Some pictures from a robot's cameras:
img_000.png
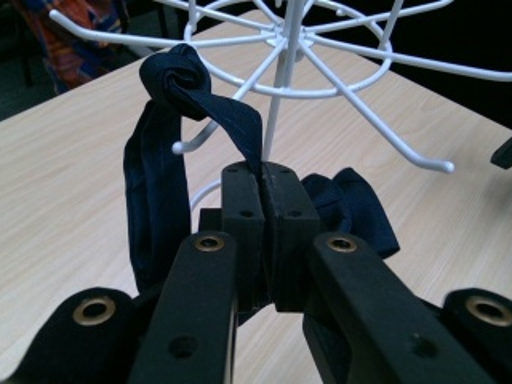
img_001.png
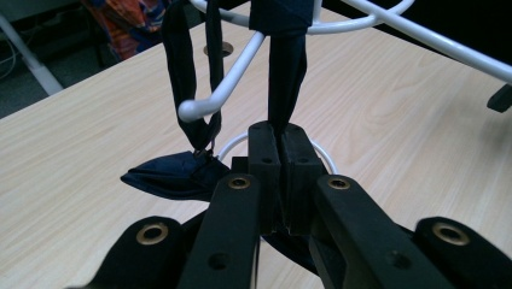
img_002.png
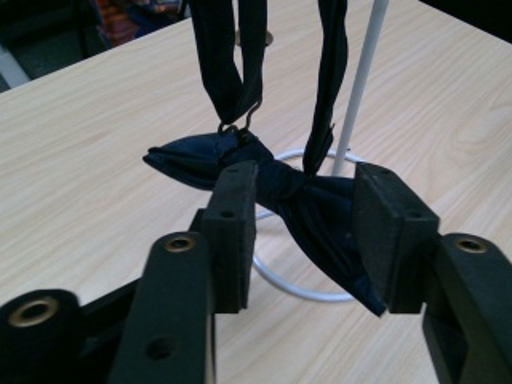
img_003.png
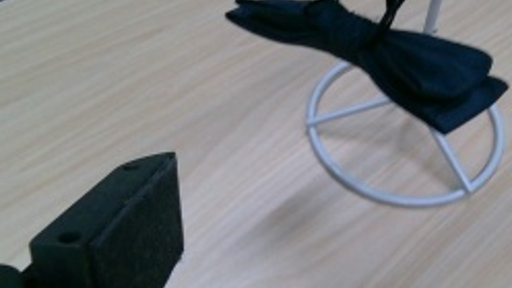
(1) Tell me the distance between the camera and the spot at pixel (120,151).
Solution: Approx. 31.5 centimeters
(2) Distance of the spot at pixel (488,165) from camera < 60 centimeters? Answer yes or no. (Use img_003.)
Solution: Yes
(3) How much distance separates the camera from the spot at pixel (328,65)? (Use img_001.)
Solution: Approx. 41.0 centimeters
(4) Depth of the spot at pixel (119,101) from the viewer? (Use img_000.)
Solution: Approx. 43.3 centimeters
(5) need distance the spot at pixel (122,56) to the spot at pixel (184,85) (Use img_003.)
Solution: Approx. 5.9 centimeters
